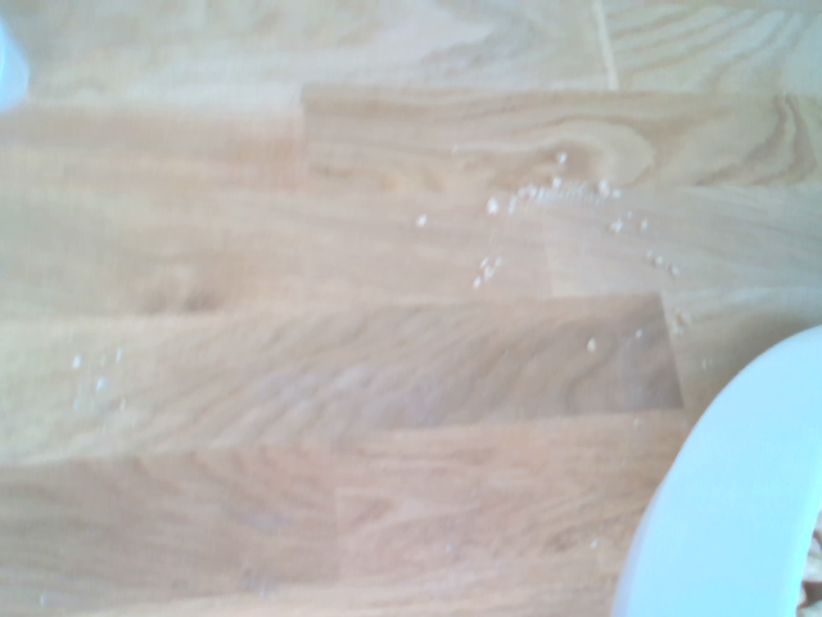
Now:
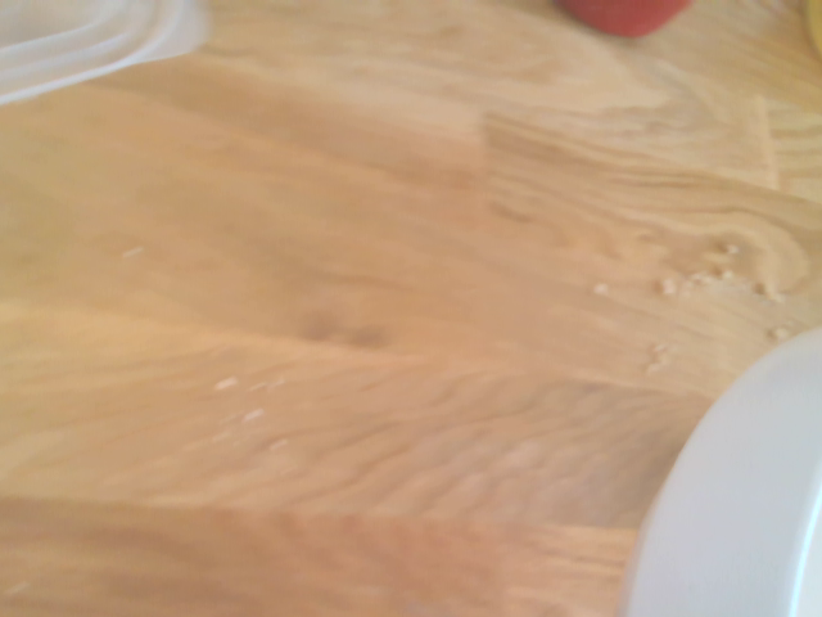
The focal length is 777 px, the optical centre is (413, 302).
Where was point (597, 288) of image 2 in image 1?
[419, 221]
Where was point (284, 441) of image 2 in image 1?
[130, 399]
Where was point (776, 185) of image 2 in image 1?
[615, 85]
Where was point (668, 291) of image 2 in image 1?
[492, 210]
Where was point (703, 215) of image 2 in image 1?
[533, 132]
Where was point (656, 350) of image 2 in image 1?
[483, 266]
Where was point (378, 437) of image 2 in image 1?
[212, 384]
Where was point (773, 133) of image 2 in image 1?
[616, 32]
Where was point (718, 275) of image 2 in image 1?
[548, 185]
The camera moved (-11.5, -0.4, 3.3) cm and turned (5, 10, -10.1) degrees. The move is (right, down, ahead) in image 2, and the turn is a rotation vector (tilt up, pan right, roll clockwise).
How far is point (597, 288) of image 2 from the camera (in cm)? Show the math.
In image 1: (419, 221)
Lens distortion: small
Corrected for the turn = (419, 221) rotated by (-5, -10, 10.1) degrees = (291, 279)
Parallax in x = 291 − 597 = -306 px
Pixels from centre = 291 − 413 = -122 px
Depth = (focal length × move right − pixels from centre × move ahead) / parallax = (777 × (-11.5) − (-122) × 3.3) / (-306) = (-8935.5 − (-402.6)) / (-306) = -8532.9 / (-306) = 27.9 cm
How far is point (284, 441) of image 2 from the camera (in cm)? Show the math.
In image 1: (130, 399)
Lens distortion: small
Corrected for the turn = (130, 399) rotated by (-5, -10, 10.1) degrees = (-61, 411)
Parallax in x = -61 − 284 = -345 px
Pixels from centre = -61 − 413 = -474 px
Depth = (focal length × move right − pixels from centre × move ahead) / parallax = (777 × (-11.5) − (-474) × 3.3) / (-345) = (-8935.5 − (-1564.2)) / (-345) = -7371.3 / (-345) = 21.4 cm
